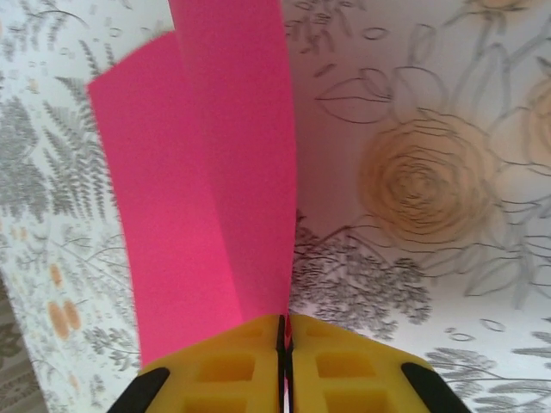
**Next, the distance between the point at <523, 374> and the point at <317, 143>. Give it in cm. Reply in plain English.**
That's roughly 9 cm.

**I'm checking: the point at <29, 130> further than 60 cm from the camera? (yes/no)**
No.

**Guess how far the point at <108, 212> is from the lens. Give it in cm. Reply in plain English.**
Close to 22 cm.

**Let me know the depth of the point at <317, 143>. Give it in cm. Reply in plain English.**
I'd say 12 cm.

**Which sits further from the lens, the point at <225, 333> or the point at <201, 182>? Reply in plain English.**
The point at <201, 182> is more distant.

